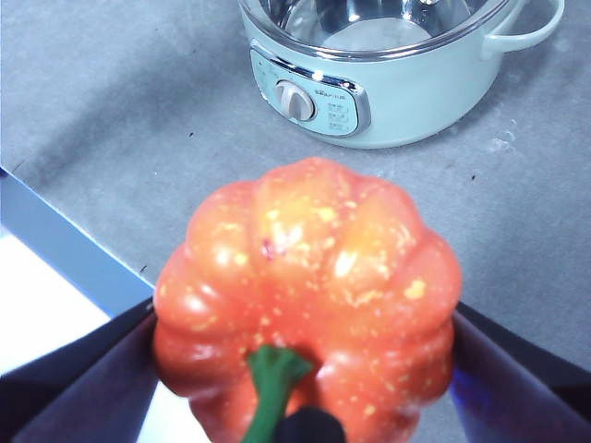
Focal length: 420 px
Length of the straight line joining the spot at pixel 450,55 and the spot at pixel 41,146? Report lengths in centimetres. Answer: approx 46.3 cm
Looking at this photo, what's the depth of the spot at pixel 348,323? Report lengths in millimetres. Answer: 84 mm or so.
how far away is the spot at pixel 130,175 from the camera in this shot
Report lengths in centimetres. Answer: Looks like 46.3 cm.
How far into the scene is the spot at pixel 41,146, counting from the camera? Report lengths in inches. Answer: It's about 19.7 in away.
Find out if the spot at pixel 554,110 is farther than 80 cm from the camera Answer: nope
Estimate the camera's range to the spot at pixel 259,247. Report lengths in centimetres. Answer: Estimated at 8.4 cm.
